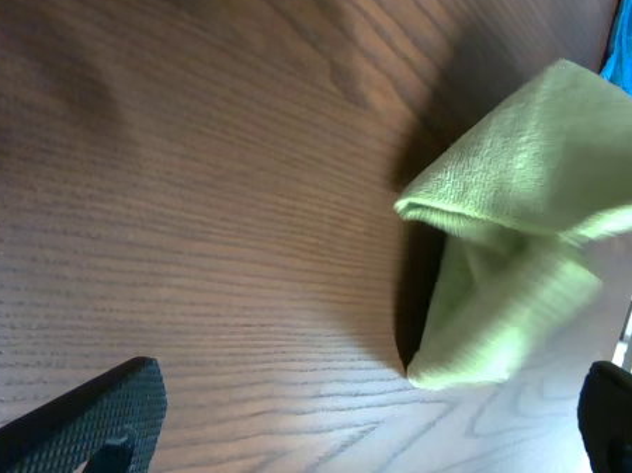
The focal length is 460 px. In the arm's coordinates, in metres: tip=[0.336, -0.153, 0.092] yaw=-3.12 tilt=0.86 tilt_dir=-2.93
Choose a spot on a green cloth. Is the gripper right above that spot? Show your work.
Green cloth: pixel (575, 170)
Spot straight below the gripper: (144, 255)
Gap right in the image ≈ 0.176 m
Gap up in the image ≈ 0.016 m
Image right, in the arm's axes = (cos(yaw), sin(yaw)) = (cos(-3.12), sin(-3.12)) = (-1.000, -0.022)
Image up, in the arm's axes = (-sin(yaw), cos(yaw)) = (0.022, -1.000)
Move = gap right × image right + gap up × image up = 0.176 × (-1.000, -0.022) + 0.016 × (0.022, -1.000) = (-0.176, -0.020) m
Target = tip + move = (0.336, -0.153) + (-0.176, -0.020) = (0.160, -0.173) m
Distance to move = √((-0.176)² + (-0.020)²) = 0.177 m
Lined up (within 0.02 m)? 0.177 ≥ 0.02, so no
